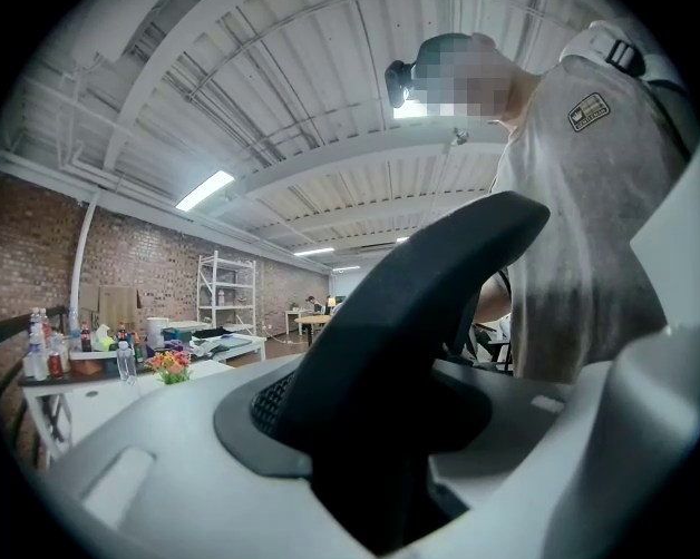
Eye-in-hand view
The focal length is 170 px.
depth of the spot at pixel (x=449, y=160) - 1.99 metres
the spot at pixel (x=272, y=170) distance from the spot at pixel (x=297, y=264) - 3.52 metres
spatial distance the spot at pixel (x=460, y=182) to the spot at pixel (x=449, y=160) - 0.70 metres
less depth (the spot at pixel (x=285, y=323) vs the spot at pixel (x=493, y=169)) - The spot at pixel (x=493, y=169)
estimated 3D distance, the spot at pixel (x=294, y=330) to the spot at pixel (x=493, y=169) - 6.69 metres
